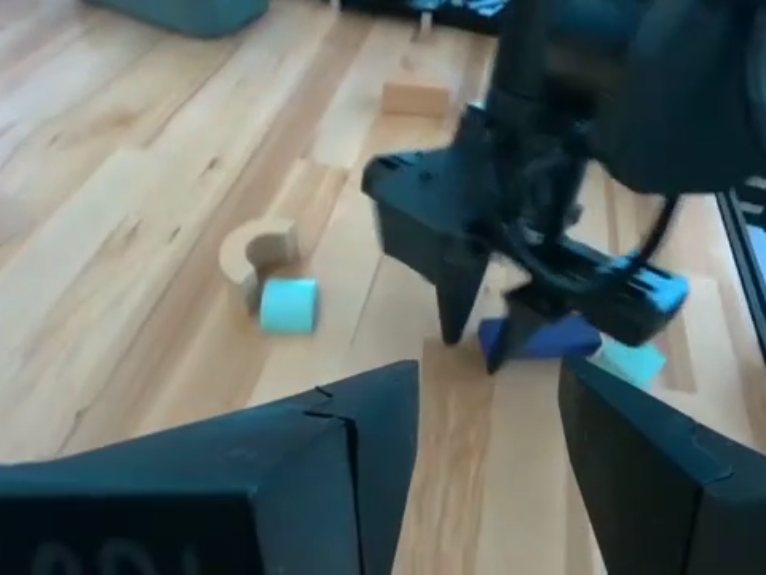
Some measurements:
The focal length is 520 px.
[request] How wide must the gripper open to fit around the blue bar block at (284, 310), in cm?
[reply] around 3.2 centimeters
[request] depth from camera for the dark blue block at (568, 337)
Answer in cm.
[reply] around 32.0 centimeters
